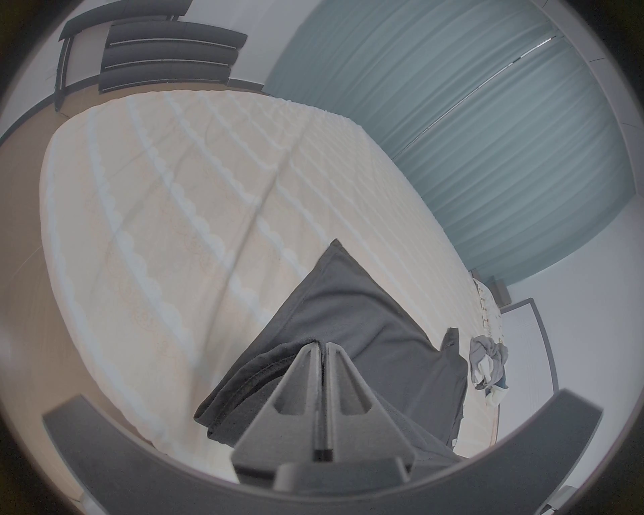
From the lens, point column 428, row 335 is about 0.349 m away.
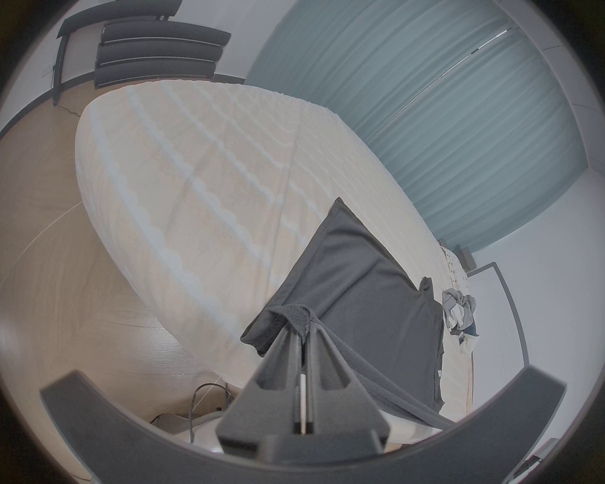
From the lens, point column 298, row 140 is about 0.394 m away.
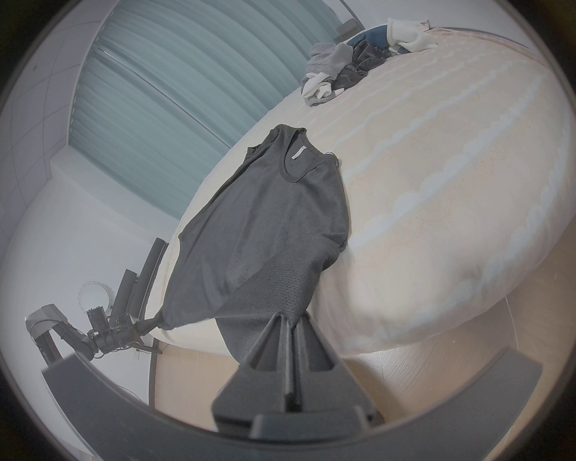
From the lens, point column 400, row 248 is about 0.092 m away.
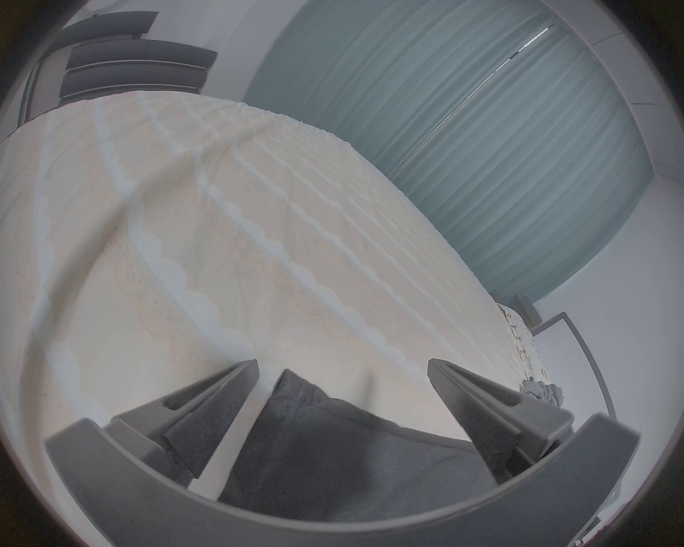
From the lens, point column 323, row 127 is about 1.200 m away.
